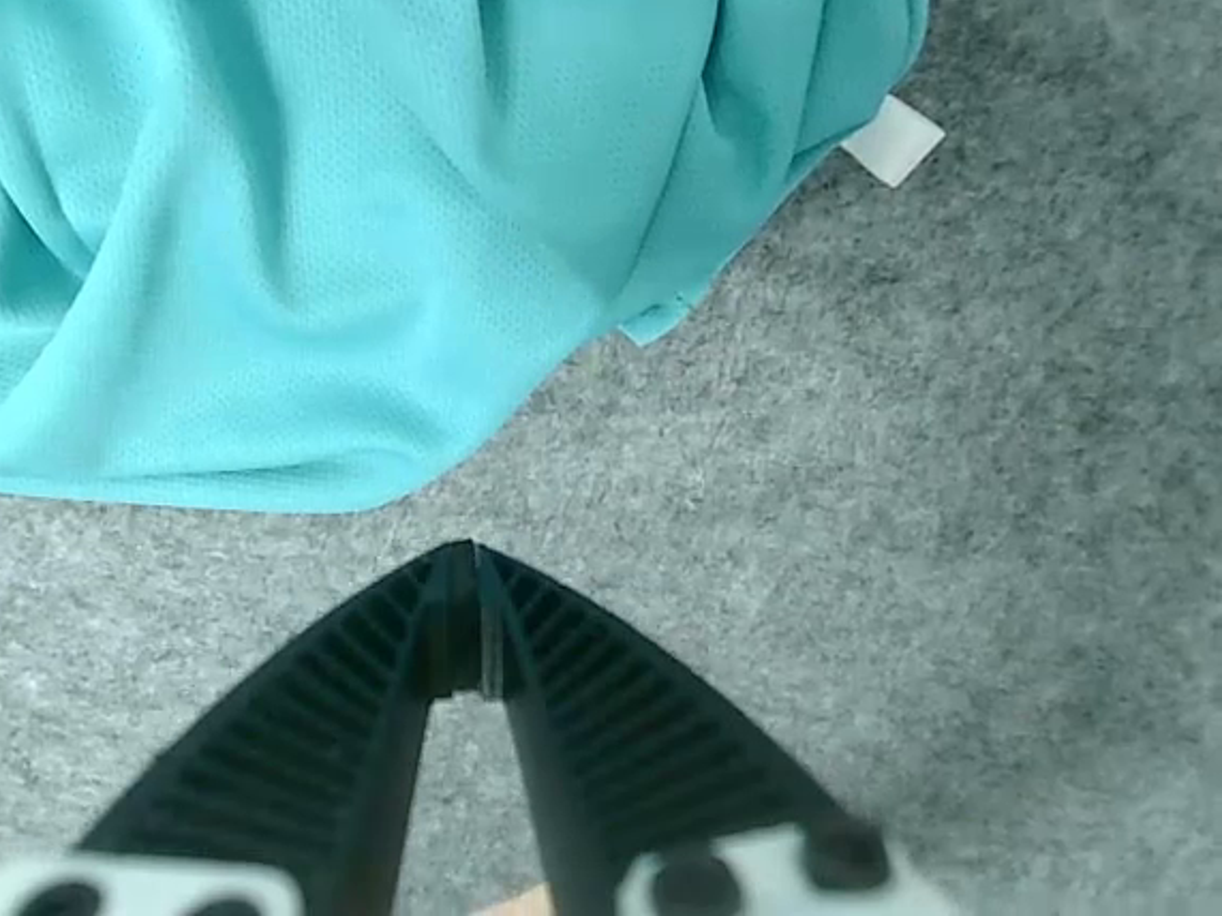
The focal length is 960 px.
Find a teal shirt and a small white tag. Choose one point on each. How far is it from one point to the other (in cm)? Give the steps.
Teal shirt: pixel (249, 189), depth ≈ 15.5 cm
Small white tag: pixel (902, 135), depth ≈ 16.7 cm
Offset in the image plane ≈ 11.0 cm
Depth offset = 16.7 - 15.5 = 1.2 cm
Distance = √(offset in the image plane² + depth offset²) = √(11.0² + 1.2²) = 11.1 cm
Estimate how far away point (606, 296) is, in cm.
16.7
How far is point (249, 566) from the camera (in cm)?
21.3
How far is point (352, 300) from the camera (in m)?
0.174
